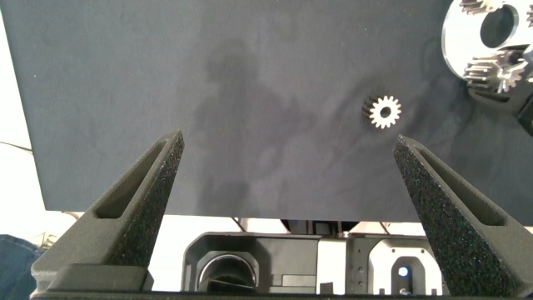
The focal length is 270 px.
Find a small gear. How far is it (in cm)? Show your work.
Pixel: (381, 111)
Opposite edges: (380, 97), (383, 128)
Apparent size = √((383 − 380)² + (128 − 97)²) = 31 px
Actual size ≈ 4.0 cm
Distance from the camera = focal length × actual size ÷ apparent size = 270 × 4.0 ÷ 31 = 34.8 cm
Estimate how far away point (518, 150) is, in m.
0.41
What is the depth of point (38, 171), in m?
0.35
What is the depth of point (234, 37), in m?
0.32
